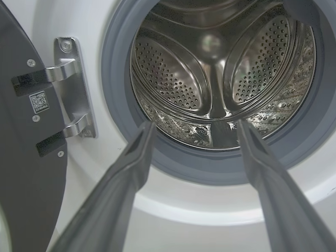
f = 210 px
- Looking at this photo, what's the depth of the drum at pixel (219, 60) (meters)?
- Close to 0.609 meters.
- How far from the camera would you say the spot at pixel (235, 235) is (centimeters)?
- Its depth is about 39.5 centimeters.
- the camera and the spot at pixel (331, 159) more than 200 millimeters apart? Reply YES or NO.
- YES.
